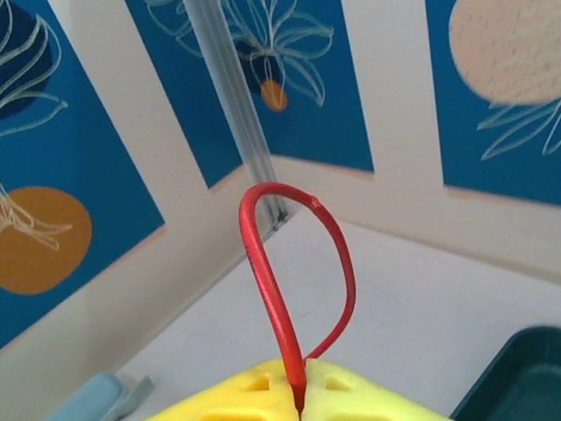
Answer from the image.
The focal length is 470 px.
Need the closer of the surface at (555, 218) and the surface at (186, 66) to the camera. The surface at (555, 218).
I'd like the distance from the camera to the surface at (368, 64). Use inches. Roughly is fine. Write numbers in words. Twenty-six inches.
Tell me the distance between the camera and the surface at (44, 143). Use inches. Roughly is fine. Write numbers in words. Twenty-seven inches.
